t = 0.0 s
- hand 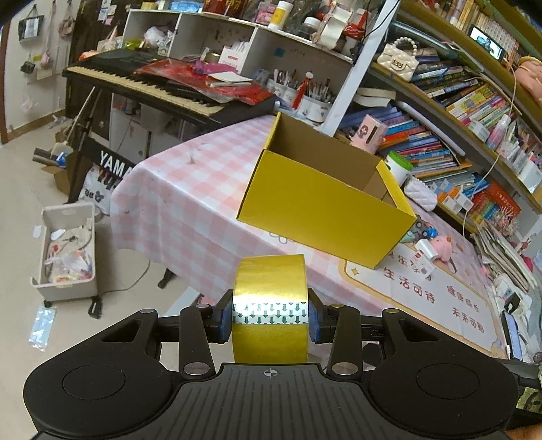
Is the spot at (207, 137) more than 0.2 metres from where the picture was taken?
Yes.

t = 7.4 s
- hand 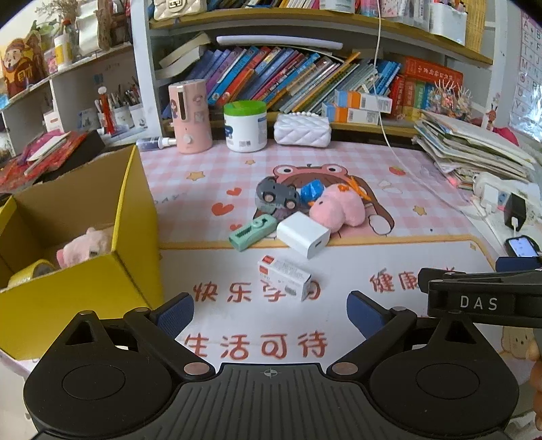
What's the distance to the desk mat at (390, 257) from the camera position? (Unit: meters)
Roughly 0.299 metres.

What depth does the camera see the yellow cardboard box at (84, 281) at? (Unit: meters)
Roughly 0.145 metres.

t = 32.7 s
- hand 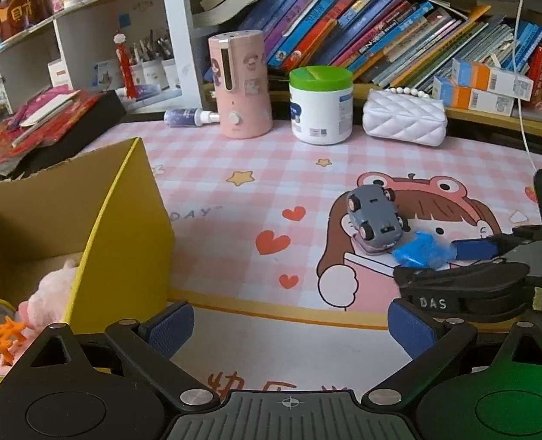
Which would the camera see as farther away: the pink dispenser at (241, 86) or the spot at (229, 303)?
The pink dispenser at (241, 86).

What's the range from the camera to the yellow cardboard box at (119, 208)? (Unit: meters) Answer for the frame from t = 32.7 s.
Roughly 0.200 metres.

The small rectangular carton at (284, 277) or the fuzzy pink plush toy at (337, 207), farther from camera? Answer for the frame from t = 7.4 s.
The fuzzy pink plush toy.

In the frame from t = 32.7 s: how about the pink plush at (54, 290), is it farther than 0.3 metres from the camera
No.

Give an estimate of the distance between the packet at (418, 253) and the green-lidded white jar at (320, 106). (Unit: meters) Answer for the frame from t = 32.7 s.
Roughly 0.251 metres.

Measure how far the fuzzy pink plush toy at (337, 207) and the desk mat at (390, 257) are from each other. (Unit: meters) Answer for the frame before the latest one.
Roughly 0.094 metres.

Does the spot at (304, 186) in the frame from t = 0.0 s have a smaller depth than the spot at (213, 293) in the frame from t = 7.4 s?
No.

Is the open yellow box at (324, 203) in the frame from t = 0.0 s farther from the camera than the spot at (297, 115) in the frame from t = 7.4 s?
No.

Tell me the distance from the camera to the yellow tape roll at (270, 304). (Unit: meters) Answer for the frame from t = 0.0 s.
Roughly 0.121 metres.

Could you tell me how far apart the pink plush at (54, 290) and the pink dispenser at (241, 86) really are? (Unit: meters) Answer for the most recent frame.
Roughly 0.367 metres.

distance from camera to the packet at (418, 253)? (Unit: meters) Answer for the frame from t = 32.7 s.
Roughly 0.253 metres.

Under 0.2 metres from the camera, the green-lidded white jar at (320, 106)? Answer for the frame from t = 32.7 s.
No.

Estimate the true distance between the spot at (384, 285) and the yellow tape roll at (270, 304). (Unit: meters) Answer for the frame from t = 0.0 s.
Roughly 0.328 metres.

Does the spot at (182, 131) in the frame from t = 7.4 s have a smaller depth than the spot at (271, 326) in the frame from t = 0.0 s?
No.

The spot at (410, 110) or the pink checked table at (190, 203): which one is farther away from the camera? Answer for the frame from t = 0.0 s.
The spot at (410, 110).

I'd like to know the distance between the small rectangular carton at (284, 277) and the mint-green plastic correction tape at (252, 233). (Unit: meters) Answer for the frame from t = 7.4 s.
Roughly 0.087 metres.

